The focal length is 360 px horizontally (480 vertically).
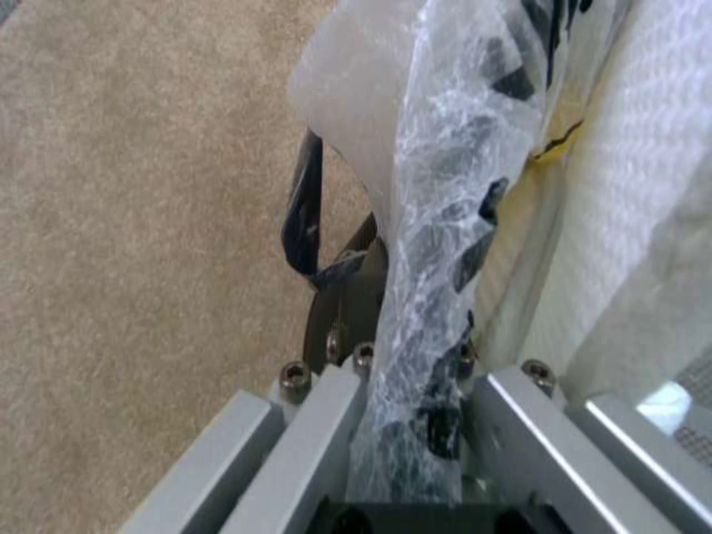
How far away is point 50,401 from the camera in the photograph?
0.287 meters

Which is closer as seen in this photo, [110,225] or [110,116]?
[110,225]

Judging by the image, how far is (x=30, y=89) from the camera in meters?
0.367

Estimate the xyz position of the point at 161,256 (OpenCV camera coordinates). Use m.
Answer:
(-0.183, -0.009, 0.340)

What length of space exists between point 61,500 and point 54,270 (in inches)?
5.77

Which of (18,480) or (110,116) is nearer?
(18,480)

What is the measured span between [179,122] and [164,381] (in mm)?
208

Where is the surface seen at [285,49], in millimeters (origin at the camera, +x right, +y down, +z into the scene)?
(-86, -204, 445)

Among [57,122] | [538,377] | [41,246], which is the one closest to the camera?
[538,377]

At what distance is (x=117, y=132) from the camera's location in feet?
1.215

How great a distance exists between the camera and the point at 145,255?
338 millimetres

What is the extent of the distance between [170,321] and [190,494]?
0.963 ft

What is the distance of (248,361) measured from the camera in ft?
1.071

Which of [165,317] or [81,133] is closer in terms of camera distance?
[165,317]

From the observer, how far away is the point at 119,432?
0.951 feet

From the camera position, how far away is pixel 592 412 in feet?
0.266

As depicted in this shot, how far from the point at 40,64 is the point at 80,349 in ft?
0.812

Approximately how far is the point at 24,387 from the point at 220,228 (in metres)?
0.181

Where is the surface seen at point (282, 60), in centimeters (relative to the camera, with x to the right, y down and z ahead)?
(-8.9, -19.1, 43.9)

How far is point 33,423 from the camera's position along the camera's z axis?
0.921ft

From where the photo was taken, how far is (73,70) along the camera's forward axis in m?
0.383

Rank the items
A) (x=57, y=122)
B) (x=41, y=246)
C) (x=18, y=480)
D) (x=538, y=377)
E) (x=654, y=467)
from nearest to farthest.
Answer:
(x=654, y=467)
(x=538, y=377)
(x=18, y=480)
(x=41, y=246)
(x=57, y=122)

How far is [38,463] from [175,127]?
25.5 cm
